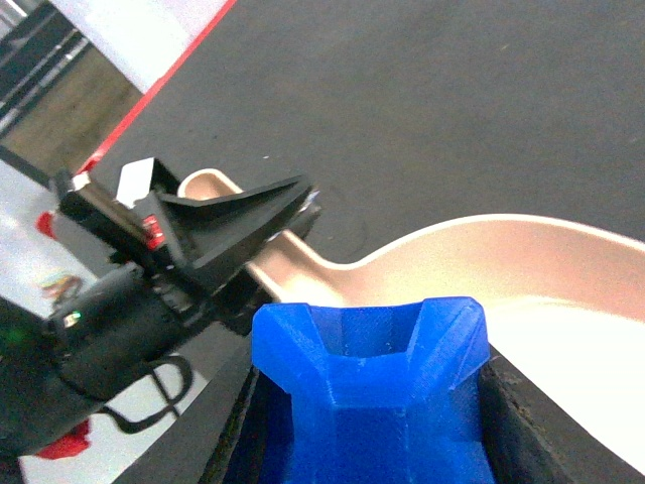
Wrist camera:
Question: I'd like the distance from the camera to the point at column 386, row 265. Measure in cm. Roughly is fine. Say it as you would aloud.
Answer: twenty centimetres

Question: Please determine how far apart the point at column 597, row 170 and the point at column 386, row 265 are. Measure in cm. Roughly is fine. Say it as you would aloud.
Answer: twenty-four centimetres

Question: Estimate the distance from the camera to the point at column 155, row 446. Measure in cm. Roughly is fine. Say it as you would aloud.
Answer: six centimetres

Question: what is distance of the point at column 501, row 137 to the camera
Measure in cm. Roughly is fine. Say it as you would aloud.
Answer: thirty-eight centimetres

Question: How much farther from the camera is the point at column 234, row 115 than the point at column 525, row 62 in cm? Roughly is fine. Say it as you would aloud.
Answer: twenty-one centimetres

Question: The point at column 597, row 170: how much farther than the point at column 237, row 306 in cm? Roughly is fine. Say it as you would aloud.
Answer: eleven centimetres

